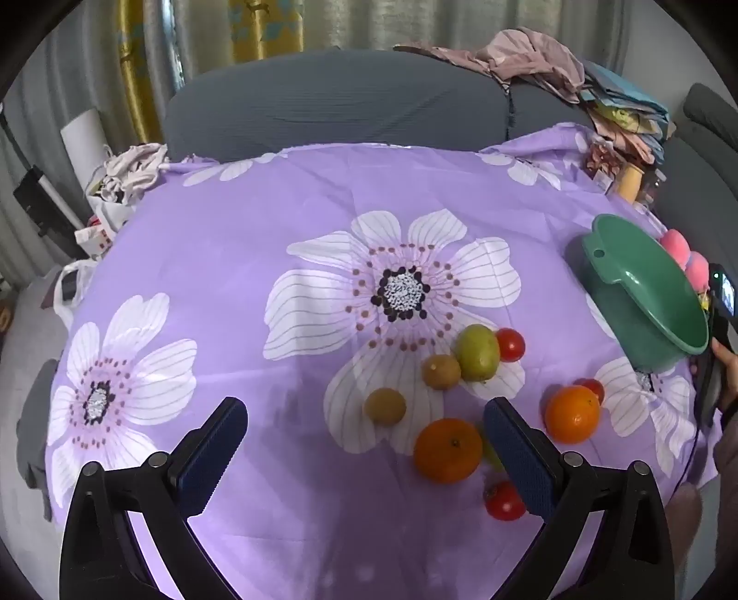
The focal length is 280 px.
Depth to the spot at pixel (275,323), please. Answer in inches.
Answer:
Its depth is about 8.1 inches.
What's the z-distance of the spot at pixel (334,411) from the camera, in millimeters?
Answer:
Depth: 176 millimeters.
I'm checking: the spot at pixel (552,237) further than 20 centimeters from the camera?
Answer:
yes
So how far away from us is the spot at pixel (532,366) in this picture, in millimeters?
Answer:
Close to 212 millimeters.
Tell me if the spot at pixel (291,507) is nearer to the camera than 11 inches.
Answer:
yes
